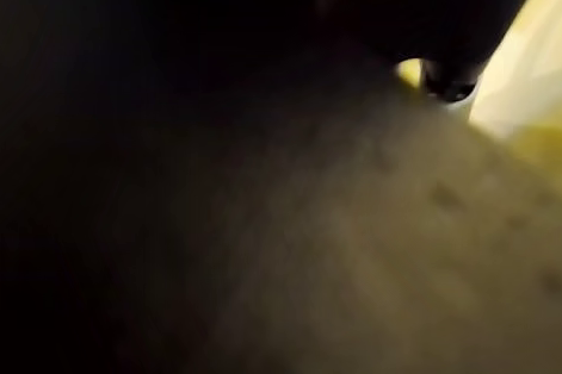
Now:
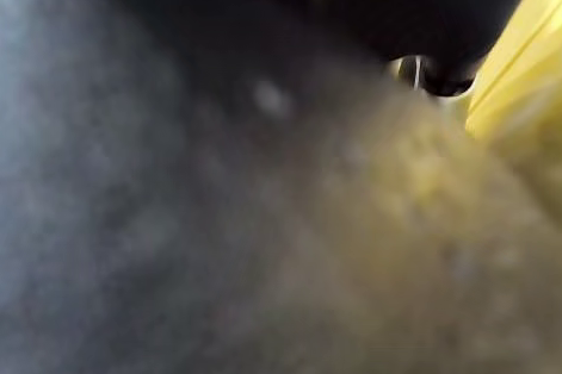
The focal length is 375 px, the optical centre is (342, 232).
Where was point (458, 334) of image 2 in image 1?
moved
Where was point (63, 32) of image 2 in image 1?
out of view
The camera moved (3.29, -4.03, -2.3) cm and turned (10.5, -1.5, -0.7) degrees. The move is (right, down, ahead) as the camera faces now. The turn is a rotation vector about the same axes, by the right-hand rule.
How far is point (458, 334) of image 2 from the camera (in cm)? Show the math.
Same point in image 1: it moved, so can't triangulate
Depth ≈ 6.5 cm
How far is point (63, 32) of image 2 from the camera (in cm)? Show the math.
Same point in image 1: out of view, so can't triangulate
Depth ≈ 4.0 cm
